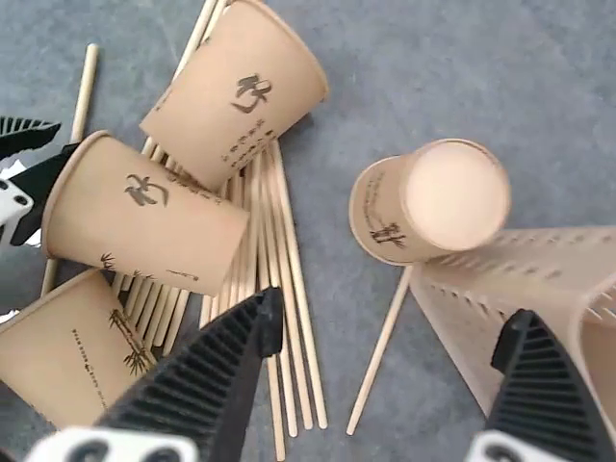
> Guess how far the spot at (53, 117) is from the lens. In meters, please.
Approximately 0.273 m.
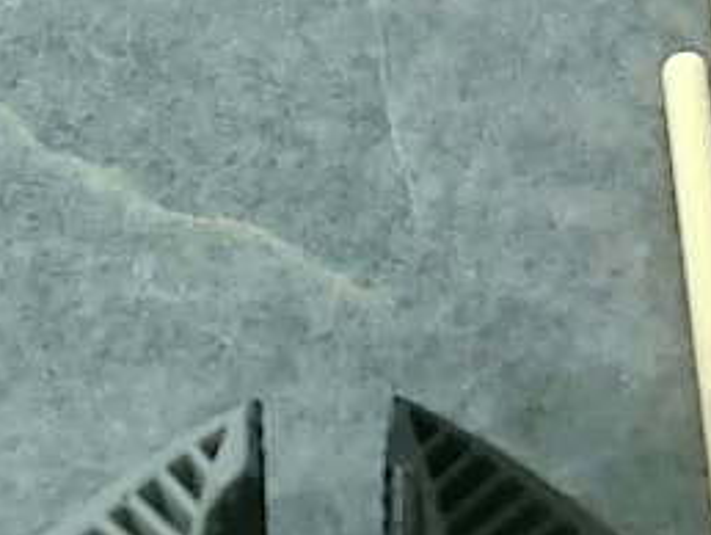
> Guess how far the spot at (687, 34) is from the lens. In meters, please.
Approximately 0.161 m.
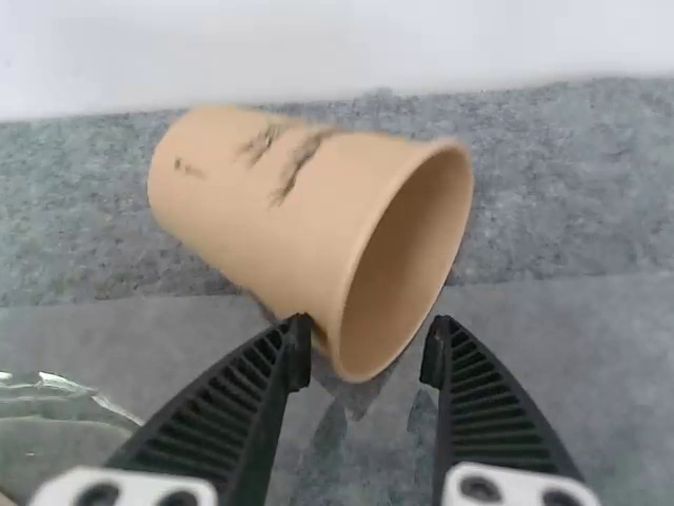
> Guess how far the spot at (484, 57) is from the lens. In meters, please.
Approximately 0.207 m.
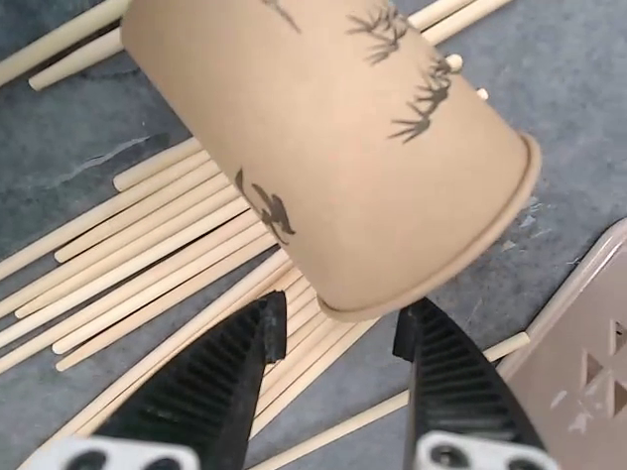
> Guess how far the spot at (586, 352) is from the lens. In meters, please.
Approximately 0.173 m.
